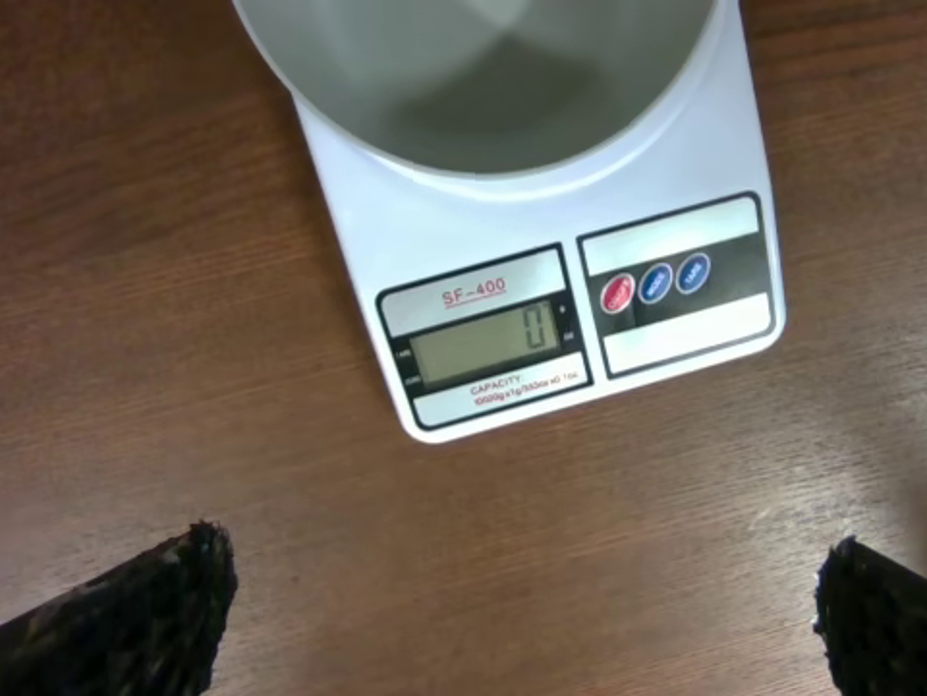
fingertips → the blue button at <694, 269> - 16.0 centimeters.
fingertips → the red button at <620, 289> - 14.8 centimeters.
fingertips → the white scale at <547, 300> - 14.1 centimeters.
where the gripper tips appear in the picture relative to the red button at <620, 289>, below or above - Below.
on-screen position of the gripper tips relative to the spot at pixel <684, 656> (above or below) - Above.
